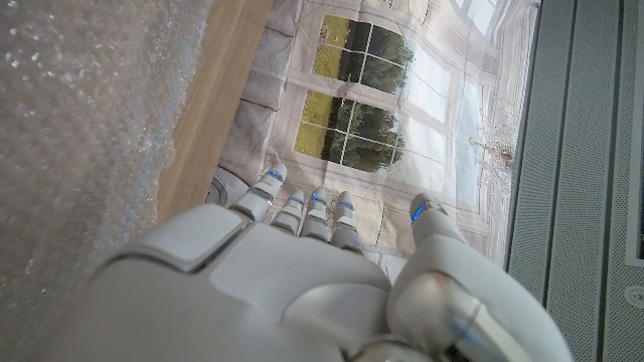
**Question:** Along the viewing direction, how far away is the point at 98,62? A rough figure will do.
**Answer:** 15 cm

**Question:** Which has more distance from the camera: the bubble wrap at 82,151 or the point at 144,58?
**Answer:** the point at 144,58

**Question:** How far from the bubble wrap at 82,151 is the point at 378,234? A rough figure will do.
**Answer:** 55 cm

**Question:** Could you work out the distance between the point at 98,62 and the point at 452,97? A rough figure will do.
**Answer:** 75 cm

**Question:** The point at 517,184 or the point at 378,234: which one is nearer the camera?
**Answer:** the point at 378,234

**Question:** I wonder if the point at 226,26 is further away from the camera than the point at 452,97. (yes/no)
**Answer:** no

